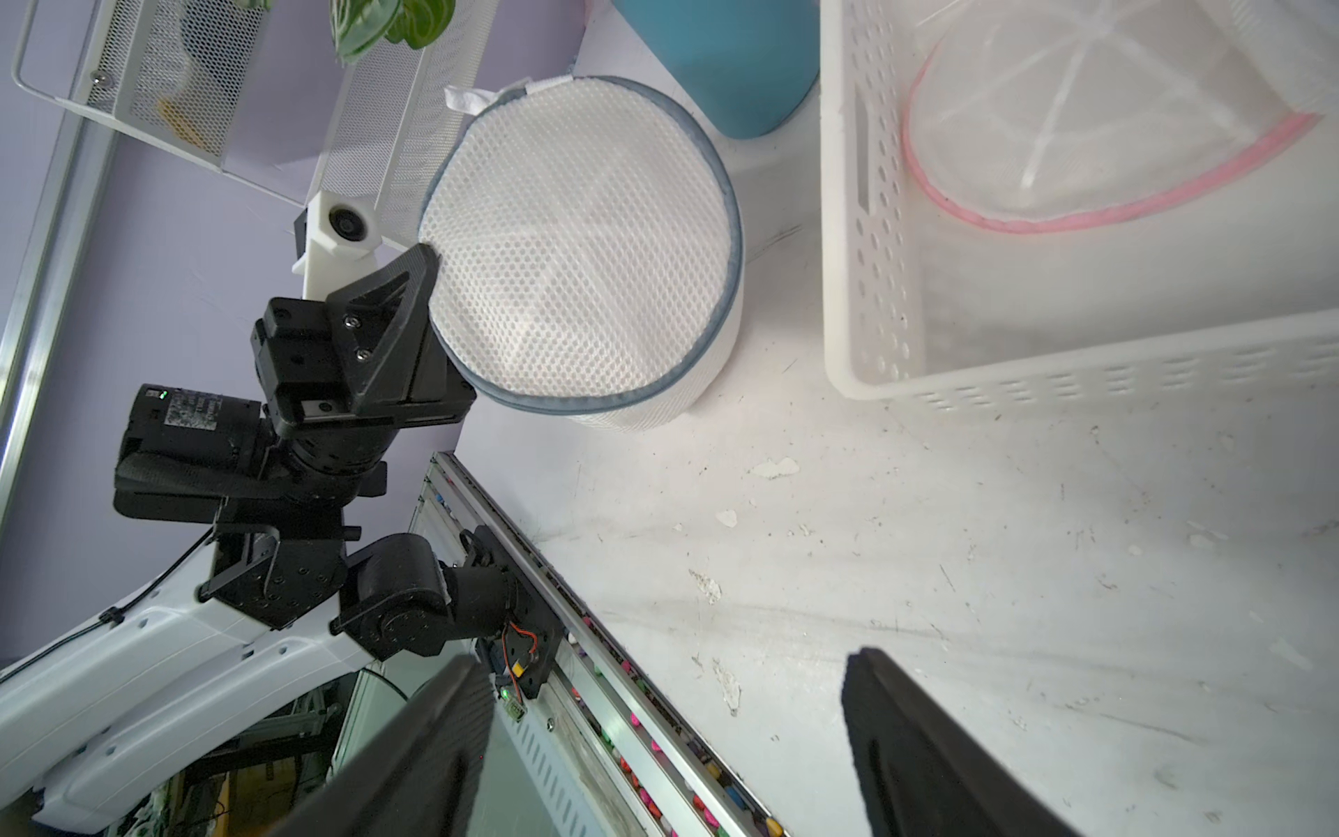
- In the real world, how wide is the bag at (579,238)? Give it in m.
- 0.163 m.
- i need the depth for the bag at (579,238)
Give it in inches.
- 8.8 in.
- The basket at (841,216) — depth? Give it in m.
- 0.214 m.
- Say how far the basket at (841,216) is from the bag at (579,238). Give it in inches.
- 4.8 in.
